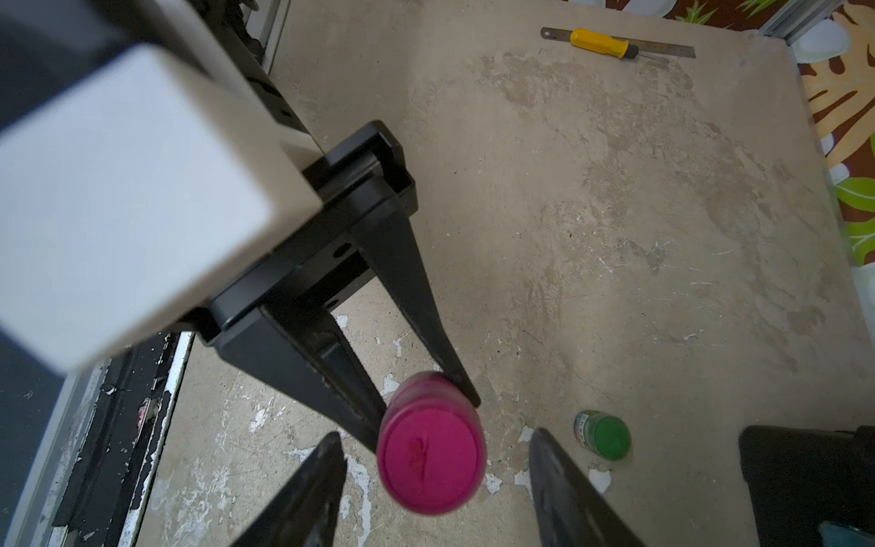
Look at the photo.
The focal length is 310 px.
<question>Which direction, left or right, must x grow across the image so that the lid at (x=432, y=457) gets a larger x than the small green jar at (x=604, y=434)?</question>
<answer>left</answer>
<question>If a crop box centered on the small green jar at (x=604, y=434) were slid until it was centered on the lid at (x=432, y=457), would it slide left or right?</question>
<answer>left</answer>
<question>If depth is the z coordinate along the optical axis, pointing away from the lens, is the depth of the lid at (x=432, y=457) lower than that of the small green jar at (x=604, y=434)?</question>
<answer>yes</answer>
